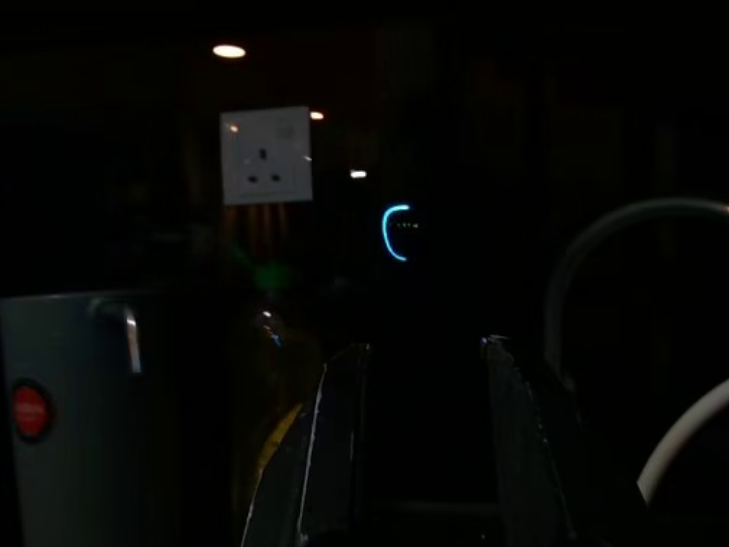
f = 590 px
<question>Depth order question: does the spot at 129,413 come after the spot at 263,117 going away from the camera?</question>
<answer>No.</answer>
<question>Depth to the spot at 569,266, please.</question>
<answer>0.398m, roughly.</answer>
<question>How far back from the lens is the spot at 110,373?</question>
<answer>Approximately 0.419m.</answer>
<question>Does the gap between the lens and the spot at 41,426 exceed 0.3m?</question>
<answer>Yes.</answer>
<question>From the spot at 129,413, how far is the spot at 41,426?</question>
<answer>Roughly 0.058m in a straight line.</answer>
<question>How far away from the viewer does the spot at 103,367 sit?</question>
<answer>It's roughly 0.416m from the lens.</answer>
